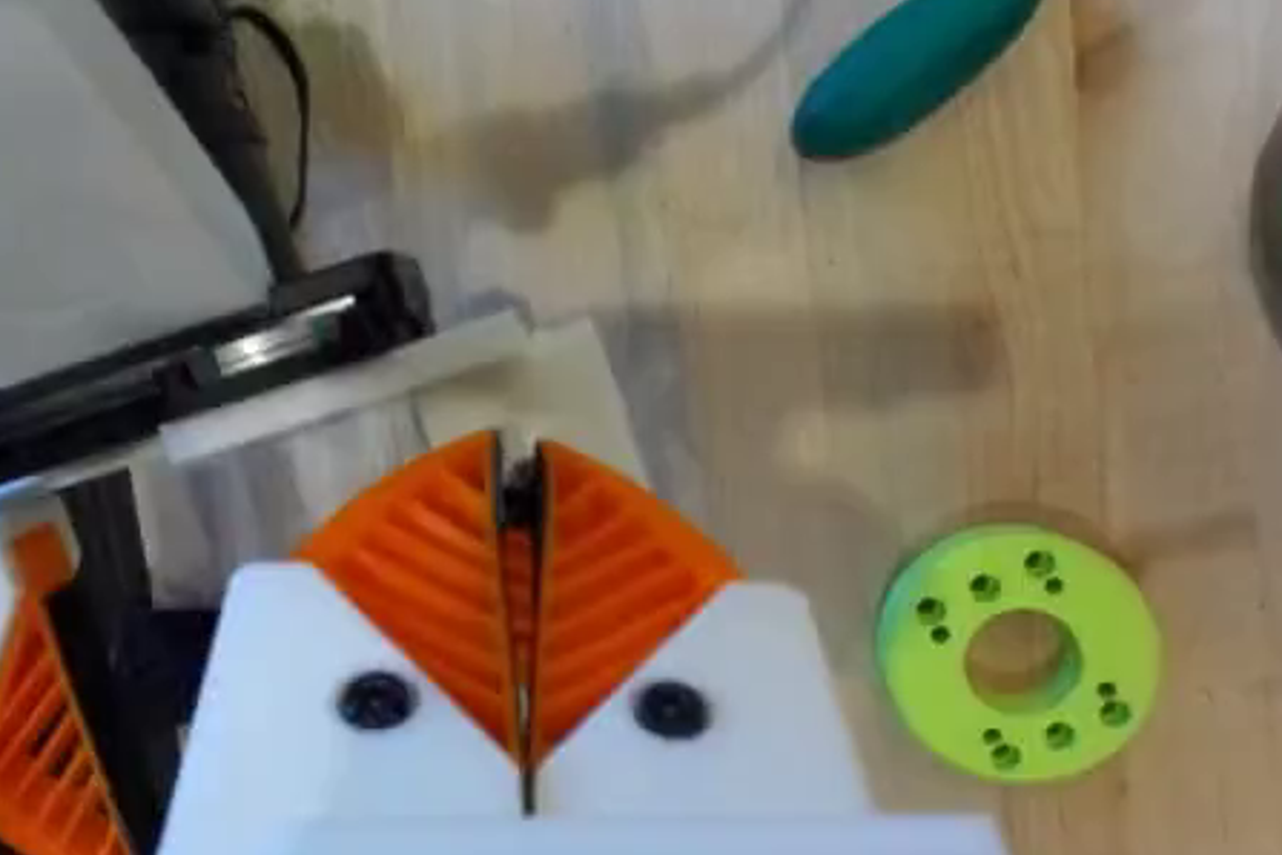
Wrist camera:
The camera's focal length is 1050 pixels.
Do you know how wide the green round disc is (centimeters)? Roughly 9.0cm
